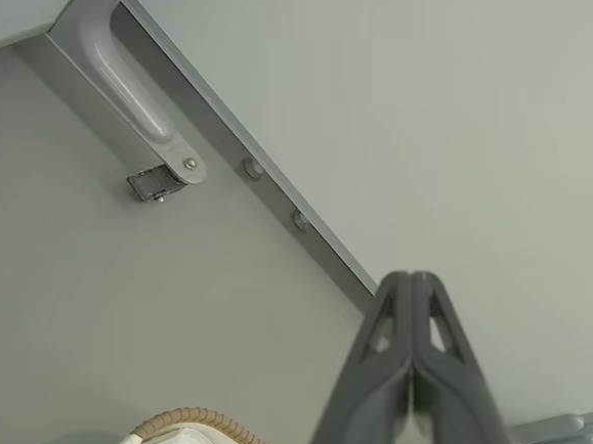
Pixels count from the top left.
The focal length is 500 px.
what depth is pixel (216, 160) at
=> Estimated at 30.1 in.
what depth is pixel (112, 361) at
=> Estimated at 21.3 in.
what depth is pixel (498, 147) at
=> Estimated at 23.0 in.
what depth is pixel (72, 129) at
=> Estimated at 24.6 in.
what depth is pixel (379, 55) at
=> Estimated at 22.9 in.
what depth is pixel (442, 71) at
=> Estimated at 22.1 in.
